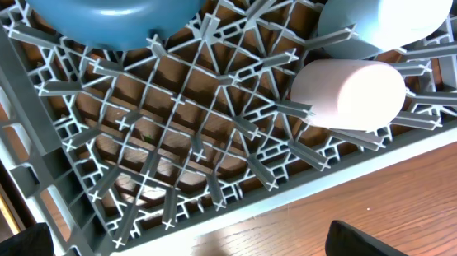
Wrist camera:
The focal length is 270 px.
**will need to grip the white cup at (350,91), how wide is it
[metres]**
It measures about 0.061m.

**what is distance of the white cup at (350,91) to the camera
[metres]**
About 0.219m.

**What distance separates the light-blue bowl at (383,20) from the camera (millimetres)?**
I'd estimate 211mm.

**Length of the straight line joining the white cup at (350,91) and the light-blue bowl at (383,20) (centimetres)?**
Roughly 6.0cm.

